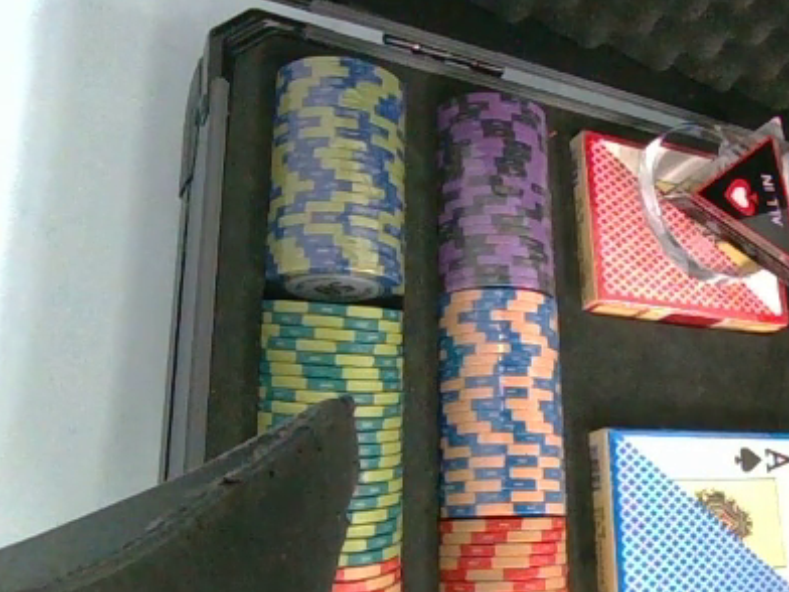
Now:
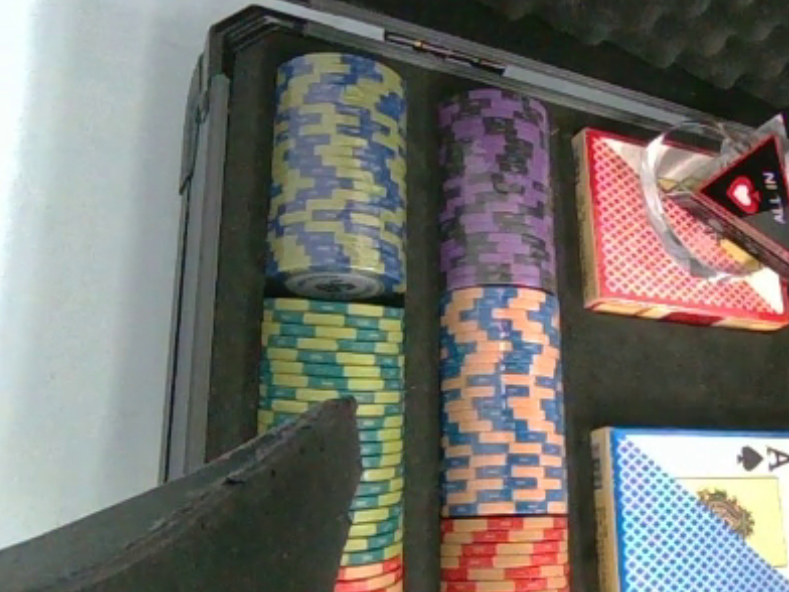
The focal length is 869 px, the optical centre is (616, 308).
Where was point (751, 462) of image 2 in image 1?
[749, 463]
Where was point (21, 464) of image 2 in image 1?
[21, 465]
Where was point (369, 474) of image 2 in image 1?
[367, 475]
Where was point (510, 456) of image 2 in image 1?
[508, 457]
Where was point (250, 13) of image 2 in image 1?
[250, 16]
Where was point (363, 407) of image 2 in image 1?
[361, 408]
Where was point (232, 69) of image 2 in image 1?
[231, 72]
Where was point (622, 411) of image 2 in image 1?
[620, 413]
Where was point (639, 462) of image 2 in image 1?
[637, 463]
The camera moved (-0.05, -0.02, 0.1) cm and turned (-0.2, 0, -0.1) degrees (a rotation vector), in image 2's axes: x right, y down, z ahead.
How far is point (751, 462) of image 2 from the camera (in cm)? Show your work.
Match in image 1: (749, 463)
Lens distortion: small
With the camera's turn undone = (749, 463) rotated by (0.2, 0, 0.1) degrees = (749, 460)
Parallax in x = 749 - 751 = -2 px, too small to triangulate
Estimated depth ~ 30.7 cm
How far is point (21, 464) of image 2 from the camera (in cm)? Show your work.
Match in image 1: (21, 465)
Lens distortion: too large to triangulate
Estimated depth ~ 23.5 cm
